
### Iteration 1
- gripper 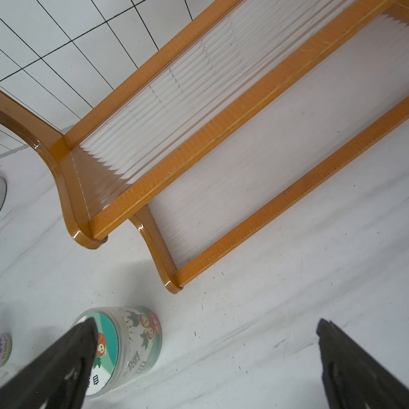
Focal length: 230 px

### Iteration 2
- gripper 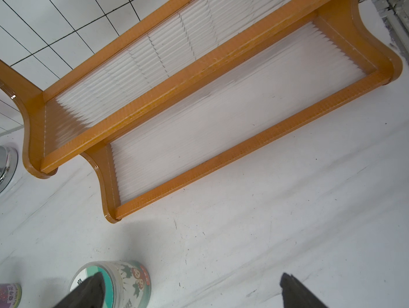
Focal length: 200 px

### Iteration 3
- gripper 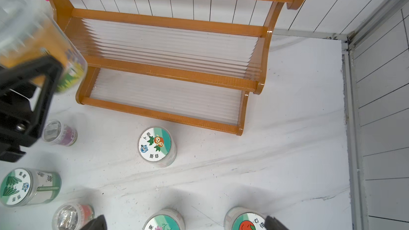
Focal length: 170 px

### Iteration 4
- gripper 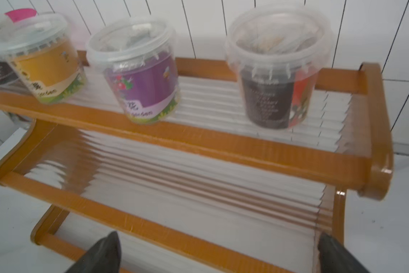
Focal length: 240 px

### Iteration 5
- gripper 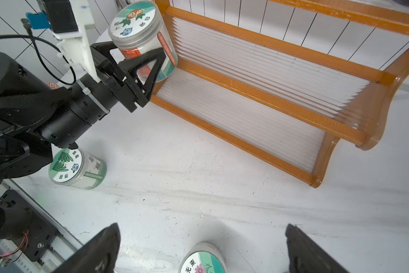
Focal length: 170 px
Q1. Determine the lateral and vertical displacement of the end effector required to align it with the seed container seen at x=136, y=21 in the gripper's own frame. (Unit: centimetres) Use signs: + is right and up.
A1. (-10.4, +12.0)

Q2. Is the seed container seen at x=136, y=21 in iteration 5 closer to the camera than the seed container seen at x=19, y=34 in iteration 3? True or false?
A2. False.

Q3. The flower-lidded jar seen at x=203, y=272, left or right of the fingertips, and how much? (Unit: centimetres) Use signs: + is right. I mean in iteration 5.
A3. +0.3

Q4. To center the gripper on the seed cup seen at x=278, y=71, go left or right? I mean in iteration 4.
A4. right

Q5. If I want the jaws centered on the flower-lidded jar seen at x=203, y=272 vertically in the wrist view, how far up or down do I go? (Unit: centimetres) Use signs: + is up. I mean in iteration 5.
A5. -22.3

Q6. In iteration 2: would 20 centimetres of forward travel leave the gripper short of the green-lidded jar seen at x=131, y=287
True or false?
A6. False.

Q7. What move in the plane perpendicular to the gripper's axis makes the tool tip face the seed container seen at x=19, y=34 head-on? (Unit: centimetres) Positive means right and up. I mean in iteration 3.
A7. (-13.9, +9.5)

